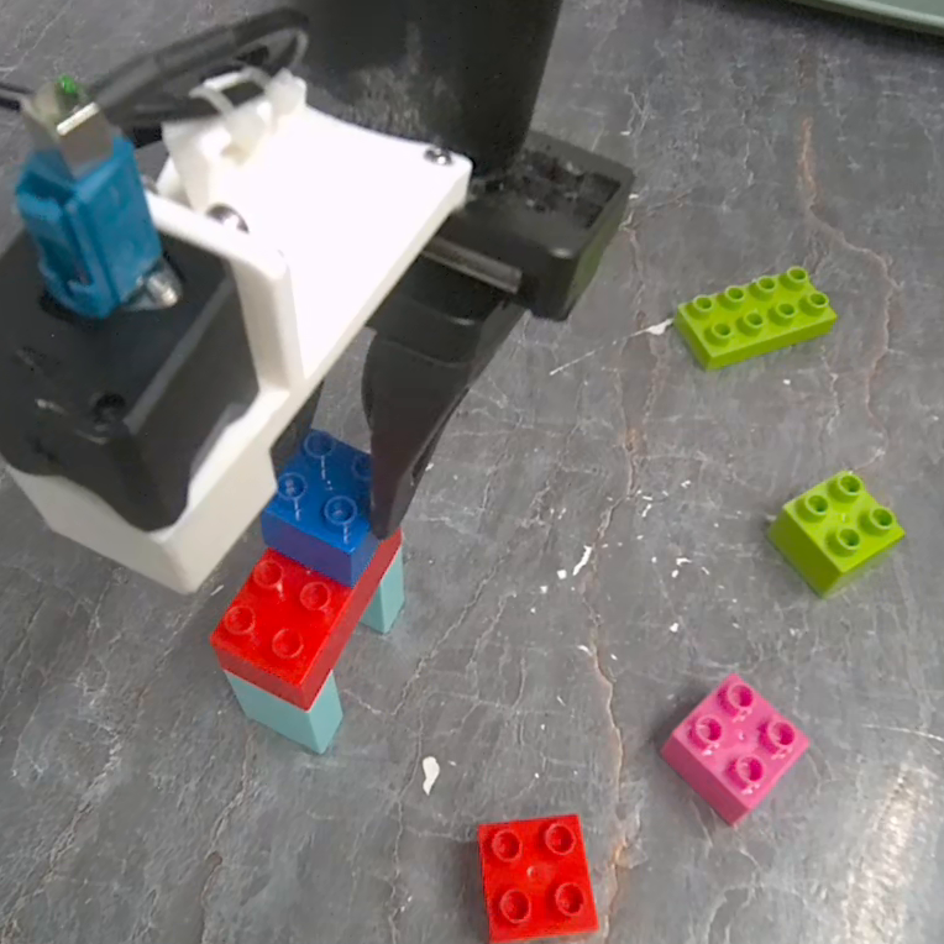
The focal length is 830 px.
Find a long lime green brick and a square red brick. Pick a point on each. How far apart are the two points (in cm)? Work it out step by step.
Long lime green brick: at (758, 315), depth ~ 36.7 cm
Square red brick: at (534, 880), depth ~ 24.7 cm
Difference across the image ~ 22.3 cm
Depth difference = 36.7 - 24.7 = 12.0 cm
Distance = sqrt(difference across the image**2 + depth difference**2) = sqrt(22.3**2 + 12.0**2) = 25.3 cm
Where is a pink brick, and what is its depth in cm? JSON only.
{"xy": [733, 744], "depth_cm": 26.6}
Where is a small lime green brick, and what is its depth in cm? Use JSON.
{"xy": [837, 530], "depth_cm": 30.0}
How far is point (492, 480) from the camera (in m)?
0.340
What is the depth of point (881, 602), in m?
0.312
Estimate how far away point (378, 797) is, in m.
0.278
